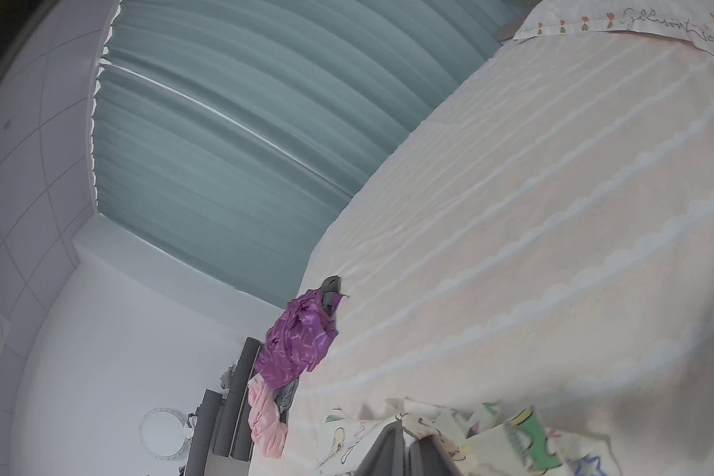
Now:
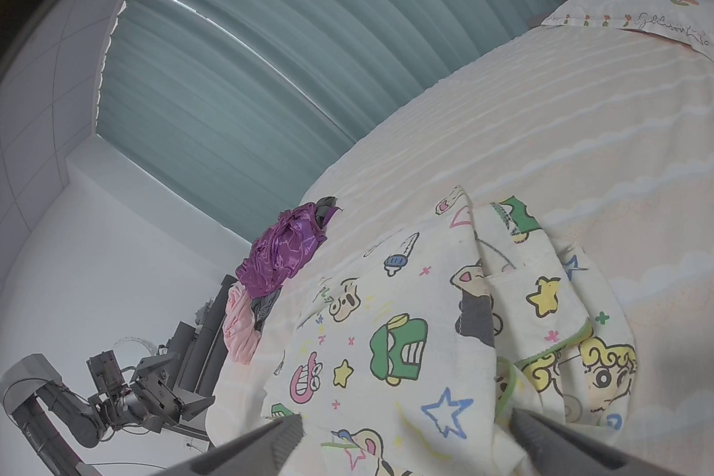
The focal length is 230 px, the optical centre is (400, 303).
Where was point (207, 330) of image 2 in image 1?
[233, 395]
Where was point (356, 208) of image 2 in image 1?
[362, 301]
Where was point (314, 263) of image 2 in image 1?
[330, 363]
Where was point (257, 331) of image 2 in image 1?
[283, 423]
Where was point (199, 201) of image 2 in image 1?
[210, 268]
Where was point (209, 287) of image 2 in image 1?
[230, 349]
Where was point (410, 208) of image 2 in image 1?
[419, 326]
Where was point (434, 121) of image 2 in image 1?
[427, 187]
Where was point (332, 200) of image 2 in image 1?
[337, 282]
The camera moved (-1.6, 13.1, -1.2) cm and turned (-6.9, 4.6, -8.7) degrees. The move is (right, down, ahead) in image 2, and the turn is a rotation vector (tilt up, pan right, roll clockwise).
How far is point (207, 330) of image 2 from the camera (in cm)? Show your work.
In image 1: (233, 395)
Lens distortion: too large to triangulate
Depth: about 174.5 cm
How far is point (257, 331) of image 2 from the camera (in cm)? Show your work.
In image 1: (283, 423)
Lens distortion: too large to triangulate
Depth: about 55.2 cm
